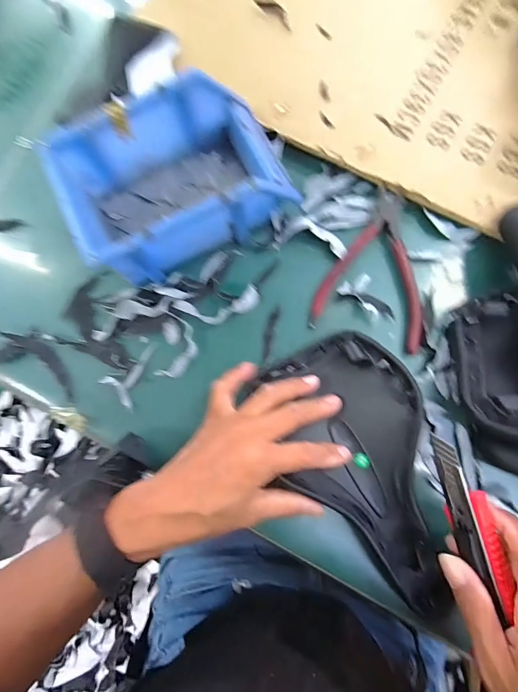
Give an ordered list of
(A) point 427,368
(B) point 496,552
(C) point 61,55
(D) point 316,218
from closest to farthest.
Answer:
1. (B) point 496,552
2. (A) point 427,368
3. (D) point 316,218
4. (C) point 61,55

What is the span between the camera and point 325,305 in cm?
30.6

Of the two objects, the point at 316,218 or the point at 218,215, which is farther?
the point at 316,218

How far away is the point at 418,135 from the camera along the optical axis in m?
0.314

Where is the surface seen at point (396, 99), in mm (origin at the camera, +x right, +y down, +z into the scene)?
(130, -233, 321)

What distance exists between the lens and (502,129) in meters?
0.310

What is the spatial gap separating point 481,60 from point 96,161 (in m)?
0.378

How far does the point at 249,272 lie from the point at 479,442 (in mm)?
244

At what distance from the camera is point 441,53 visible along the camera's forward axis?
331 millimetres

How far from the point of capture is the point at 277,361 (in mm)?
295

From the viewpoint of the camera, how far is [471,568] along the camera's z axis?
220 mm

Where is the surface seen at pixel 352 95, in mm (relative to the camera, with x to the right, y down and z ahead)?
(89, -240, 324)

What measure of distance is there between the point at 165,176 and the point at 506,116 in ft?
1.062

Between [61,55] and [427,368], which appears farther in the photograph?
[61,55]

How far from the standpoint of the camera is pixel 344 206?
12.74 inches

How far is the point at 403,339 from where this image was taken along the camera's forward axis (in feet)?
0.993

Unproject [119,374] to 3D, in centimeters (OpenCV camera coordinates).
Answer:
(-12.7, 2.6, 30.8)

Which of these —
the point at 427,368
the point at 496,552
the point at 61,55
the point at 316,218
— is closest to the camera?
the point at 496,552

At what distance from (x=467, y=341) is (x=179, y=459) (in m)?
0.251

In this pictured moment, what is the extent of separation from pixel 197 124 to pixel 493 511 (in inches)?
15.02

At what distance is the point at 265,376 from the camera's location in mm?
290

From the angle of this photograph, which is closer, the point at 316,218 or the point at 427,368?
the point at 427,368

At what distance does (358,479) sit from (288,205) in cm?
25.2
